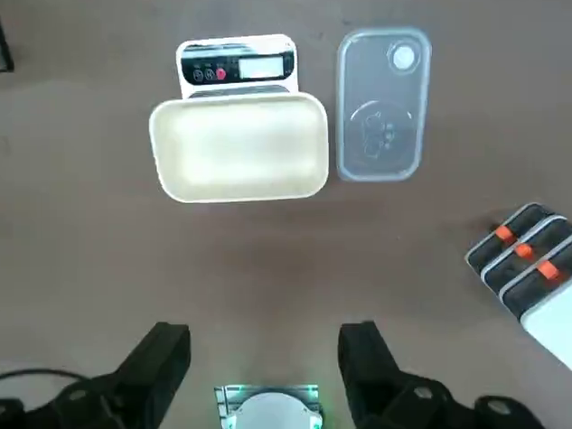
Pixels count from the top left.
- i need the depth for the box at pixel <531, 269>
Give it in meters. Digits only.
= 0.424
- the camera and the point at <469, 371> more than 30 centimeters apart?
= Yes
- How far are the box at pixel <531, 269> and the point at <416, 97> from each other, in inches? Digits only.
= 10.2
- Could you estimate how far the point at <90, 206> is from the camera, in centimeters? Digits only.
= 53.0
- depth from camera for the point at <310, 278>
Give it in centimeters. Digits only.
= 56.3
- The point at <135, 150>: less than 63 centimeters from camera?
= Yes
